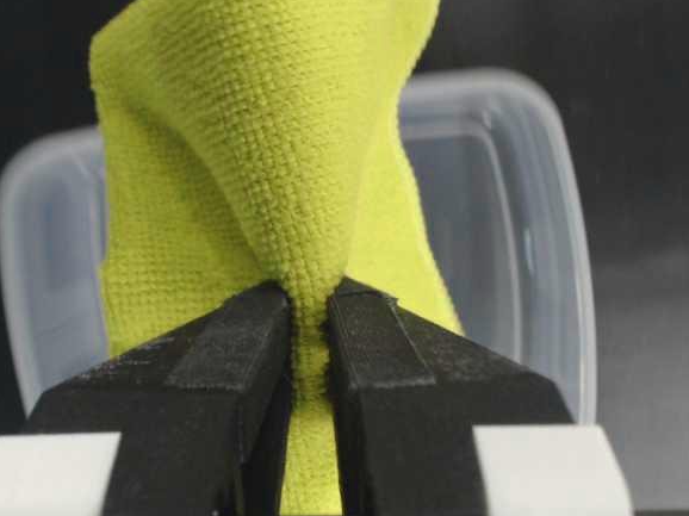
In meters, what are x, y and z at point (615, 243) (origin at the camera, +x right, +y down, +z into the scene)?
(0.116, -0.006, 0.328)

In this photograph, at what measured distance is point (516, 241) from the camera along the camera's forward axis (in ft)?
1.073

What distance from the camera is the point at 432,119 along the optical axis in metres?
0.328

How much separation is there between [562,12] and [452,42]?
0.050m

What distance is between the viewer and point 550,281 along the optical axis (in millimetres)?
324

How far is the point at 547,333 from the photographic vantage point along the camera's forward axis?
0.329 meters

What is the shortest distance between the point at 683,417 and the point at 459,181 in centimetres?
14.4

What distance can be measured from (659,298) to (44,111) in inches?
11.12

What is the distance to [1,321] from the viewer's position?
340 mm

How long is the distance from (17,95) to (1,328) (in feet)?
0.346

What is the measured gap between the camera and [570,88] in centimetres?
32.6

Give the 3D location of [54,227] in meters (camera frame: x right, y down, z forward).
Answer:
(-0.127, -0.014, 0.329)

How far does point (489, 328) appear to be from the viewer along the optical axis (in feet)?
1.089

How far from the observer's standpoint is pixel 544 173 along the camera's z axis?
1.046ft

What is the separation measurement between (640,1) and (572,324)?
14.2 centimetres

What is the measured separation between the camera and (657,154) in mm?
327

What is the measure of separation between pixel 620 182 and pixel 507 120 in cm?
5.6

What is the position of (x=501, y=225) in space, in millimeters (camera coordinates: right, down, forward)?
(67, -14, 328)
